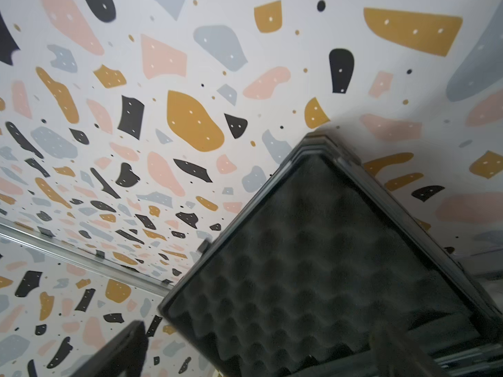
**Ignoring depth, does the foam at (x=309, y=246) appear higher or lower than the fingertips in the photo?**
The foam at (x=309, y=246) is higher in the photo.

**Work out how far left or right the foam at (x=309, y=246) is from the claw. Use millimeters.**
45mm right, approximately.

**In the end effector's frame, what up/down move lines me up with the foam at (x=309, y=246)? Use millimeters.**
Go 47mm down.

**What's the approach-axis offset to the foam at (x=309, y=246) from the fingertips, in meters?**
0.117m.

